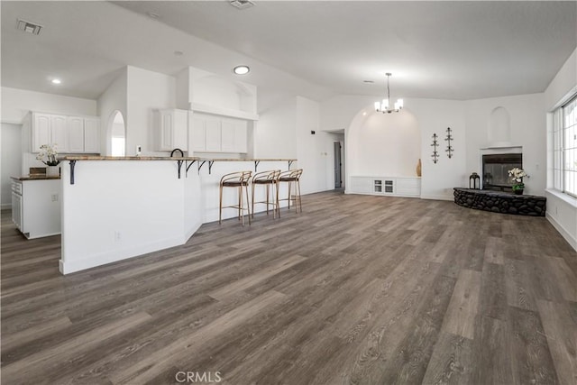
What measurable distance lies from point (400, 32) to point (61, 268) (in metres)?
4.64

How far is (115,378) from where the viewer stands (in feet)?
4.79

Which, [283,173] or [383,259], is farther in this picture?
[283,173]

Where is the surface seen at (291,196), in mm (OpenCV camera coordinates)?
(79, 90, 7371)

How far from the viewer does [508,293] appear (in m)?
2.39

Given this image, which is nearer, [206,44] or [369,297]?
[369,297]

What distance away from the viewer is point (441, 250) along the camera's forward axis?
356cm

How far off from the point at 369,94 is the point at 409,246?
6.06 m

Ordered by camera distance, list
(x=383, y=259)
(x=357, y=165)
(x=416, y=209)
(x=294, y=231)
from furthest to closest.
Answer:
(x=357, y=165) > (x=416, y=209) > (x=294, y=231) > (x=383, y=259)

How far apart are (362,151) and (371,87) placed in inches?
121

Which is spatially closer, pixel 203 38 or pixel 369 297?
pixel 369 297

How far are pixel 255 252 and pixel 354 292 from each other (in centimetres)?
143

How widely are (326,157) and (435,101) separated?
390 centimetres

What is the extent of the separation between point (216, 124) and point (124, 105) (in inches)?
82.0

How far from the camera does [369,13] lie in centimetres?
340

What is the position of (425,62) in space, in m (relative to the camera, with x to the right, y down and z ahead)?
(2.24, -2.12, 4.82)

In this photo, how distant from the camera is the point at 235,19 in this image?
417 cm

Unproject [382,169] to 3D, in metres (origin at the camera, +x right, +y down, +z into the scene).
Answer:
(3.15, -0.75, 9.88)

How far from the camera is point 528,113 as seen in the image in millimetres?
6684

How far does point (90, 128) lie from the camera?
7387 millimetres

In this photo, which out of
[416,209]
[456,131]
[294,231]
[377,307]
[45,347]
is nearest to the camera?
[45,347]

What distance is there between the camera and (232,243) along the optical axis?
153 inches

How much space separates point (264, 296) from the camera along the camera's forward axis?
237 centimetres
